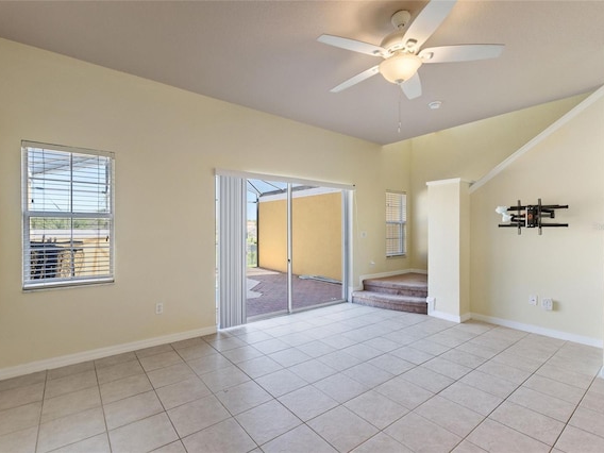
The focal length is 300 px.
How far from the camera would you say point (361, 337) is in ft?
12.4

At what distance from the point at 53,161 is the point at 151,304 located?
1.78 m

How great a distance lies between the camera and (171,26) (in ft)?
8.01

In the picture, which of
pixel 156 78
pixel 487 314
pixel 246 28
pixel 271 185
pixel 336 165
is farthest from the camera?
pixel 271 185

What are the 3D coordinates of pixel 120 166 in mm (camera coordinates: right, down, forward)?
(-1968, -651, 3204)

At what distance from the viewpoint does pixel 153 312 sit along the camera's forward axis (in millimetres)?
3416

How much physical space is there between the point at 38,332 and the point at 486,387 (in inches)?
160

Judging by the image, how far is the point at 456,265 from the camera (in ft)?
14.7

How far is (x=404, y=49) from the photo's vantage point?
222 centimetres

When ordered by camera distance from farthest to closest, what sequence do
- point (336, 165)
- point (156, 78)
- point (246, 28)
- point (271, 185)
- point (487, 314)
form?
1. point (271, 185)
2. point (336, 165)
3. point (487, 314)
4. point (156, 78)
5. point (246, 28)

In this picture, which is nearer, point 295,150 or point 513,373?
point 513,373

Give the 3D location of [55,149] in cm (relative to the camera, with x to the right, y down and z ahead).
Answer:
(-242, -76, 288)

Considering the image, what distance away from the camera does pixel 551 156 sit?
3.83 meters

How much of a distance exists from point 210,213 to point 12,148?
1.96 meters

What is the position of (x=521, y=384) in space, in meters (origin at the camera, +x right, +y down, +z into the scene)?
(1.89, 1.36, 2.69)

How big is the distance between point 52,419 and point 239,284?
231 cm

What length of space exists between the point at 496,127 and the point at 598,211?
2777 mm

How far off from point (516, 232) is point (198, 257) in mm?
4184

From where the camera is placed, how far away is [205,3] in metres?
2.21

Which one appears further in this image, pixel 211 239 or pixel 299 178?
pixel 299 178

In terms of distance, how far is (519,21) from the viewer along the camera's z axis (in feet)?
8.06

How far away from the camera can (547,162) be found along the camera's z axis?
387 cm

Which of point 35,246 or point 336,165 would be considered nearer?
point 35,246
